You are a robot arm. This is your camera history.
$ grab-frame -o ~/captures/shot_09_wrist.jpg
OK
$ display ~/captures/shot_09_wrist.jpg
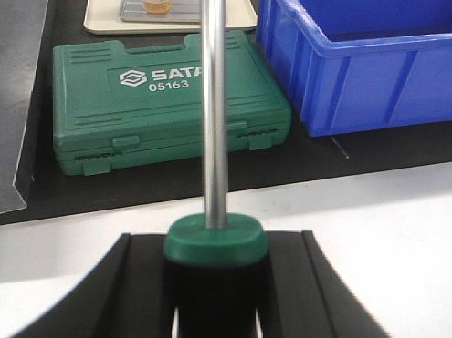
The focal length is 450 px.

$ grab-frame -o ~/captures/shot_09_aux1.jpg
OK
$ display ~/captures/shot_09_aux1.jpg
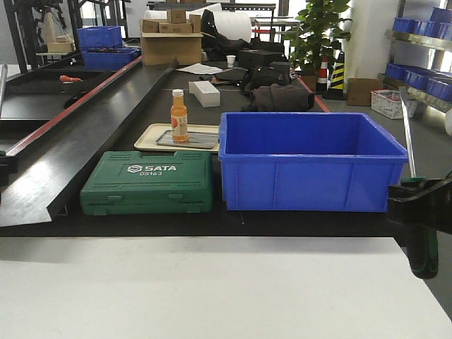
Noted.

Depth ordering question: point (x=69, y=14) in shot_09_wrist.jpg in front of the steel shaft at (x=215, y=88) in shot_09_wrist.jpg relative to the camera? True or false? False
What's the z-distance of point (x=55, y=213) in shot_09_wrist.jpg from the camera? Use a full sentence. Point (x=55, y=213) in shot_09_wrist.jpg has a depth from the camera of 0.635 m.
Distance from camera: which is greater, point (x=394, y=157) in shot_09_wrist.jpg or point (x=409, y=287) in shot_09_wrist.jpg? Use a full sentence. Of point (x=394, y=157) in shot_09_wrist.jpg and point (x=409, y=287) in shot_09_wrist.jpg, the one sitting further away is point (x=394, y=157) in shot_09_wrist.jpg.
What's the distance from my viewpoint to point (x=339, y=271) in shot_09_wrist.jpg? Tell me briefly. Point (x=339, y=271) in shot_09_wrist.jpg is at a depth of 0.599 m.
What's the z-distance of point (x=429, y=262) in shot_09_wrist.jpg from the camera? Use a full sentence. From where the picture was taken, point (x=429, y=262) in shot_09_wrist.jpg is about 0.616 m away.
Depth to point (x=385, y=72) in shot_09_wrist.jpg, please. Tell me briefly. Point (x=385, y=72) in shot_09_wrist.jpg sits 0.654 m from the camera.
